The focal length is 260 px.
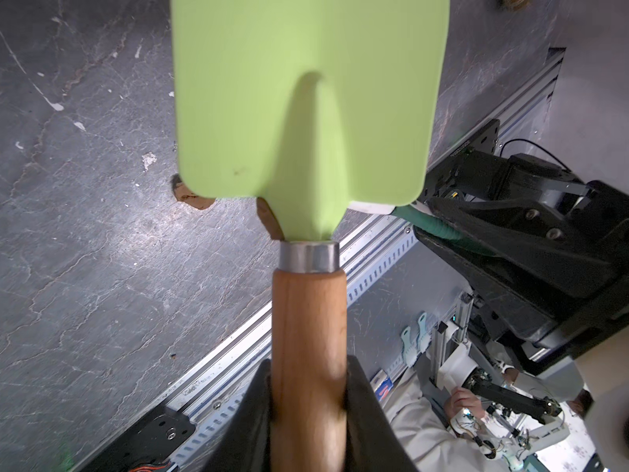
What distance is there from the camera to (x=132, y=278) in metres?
0.21

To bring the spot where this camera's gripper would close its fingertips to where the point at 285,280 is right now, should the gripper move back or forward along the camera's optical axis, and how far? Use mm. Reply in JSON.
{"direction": "back", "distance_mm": 28}

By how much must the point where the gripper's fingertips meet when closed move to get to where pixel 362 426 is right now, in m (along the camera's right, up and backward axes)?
(0.012, 0.009, 0.039)

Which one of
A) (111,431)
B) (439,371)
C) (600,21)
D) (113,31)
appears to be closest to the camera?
(113,31)

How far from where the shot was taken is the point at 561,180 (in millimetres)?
318

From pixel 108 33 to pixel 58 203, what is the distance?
3.95 inches

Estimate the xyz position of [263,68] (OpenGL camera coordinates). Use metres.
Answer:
(-0.013, 0.039, -0.064)

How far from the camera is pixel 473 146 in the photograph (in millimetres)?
418

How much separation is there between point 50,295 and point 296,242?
21.3 cm

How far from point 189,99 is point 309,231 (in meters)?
0.04

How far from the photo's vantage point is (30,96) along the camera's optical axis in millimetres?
134

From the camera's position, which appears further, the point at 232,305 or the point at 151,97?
the point at 232,305

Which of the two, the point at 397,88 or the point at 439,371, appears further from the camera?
the point at 439,371

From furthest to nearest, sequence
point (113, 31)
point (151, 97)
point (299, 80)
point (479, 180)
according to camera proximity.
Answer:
point (479, 180), point (151, 97), point (113, 31), point (299, 80)

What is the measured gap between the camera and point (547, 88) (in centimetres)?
51.2

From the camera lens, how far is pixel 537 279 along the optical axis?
0.14 m

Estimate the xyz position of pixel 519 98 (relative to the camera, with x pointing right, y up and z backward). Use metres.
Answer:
(0.356, 0.225, -0.460)

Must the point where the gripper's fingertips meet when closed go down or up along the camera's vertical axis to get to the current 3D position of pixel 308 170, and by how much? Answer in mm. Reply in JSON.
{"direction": "up", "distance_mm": 63}

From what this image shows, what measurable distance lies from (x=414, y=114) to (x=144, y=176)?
0.599 feet

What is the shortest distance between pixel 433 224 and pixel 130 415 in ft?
1.08

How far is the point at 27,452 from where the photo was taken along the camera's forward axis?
222 millimetres

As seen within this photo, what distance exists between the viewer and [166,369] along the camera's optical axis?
0.27 meters

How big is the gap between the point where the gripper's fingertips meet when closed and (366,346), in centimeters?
47.6

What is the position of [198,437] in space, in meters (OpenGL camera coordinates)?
(-0.149, -0.241, -0.344)

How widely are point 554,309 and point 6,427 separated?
14.90 inches

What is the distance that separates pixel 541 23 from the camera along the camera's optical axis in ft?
1.32

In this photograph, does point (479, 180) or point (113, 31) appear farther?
point (479, 180)
